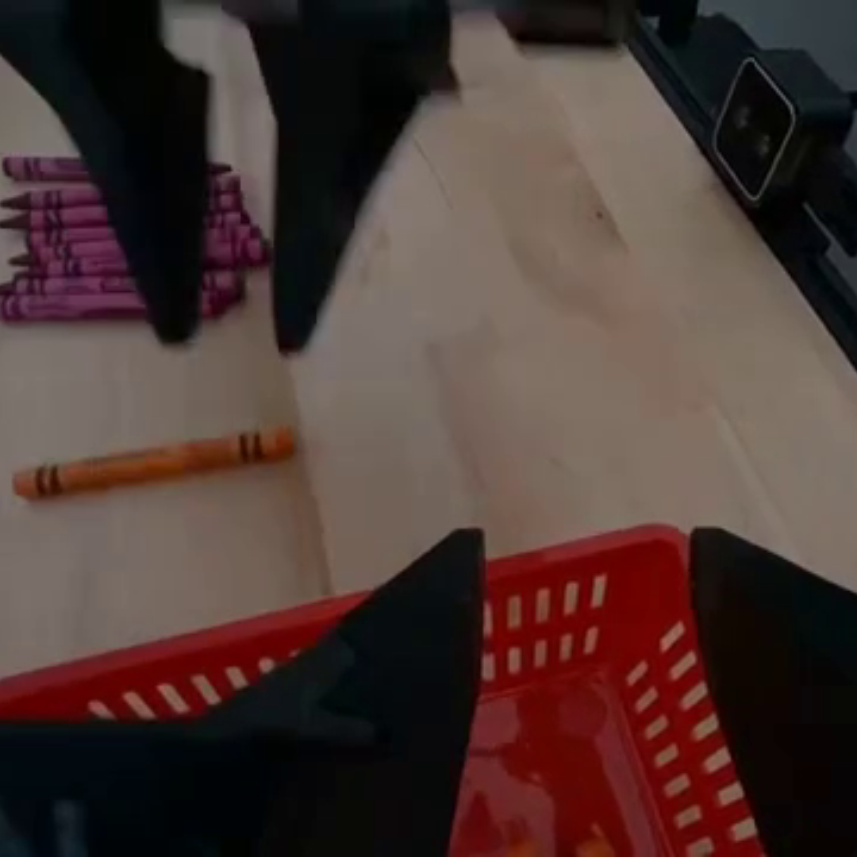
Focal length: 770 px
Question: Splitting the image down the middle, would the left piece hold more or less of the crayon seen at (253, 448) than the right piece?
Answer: more

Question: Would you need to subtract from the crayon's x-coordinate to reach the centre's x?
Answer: no

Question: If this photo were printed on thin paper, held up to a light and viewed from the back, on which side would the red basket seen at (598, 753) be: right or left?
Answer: left

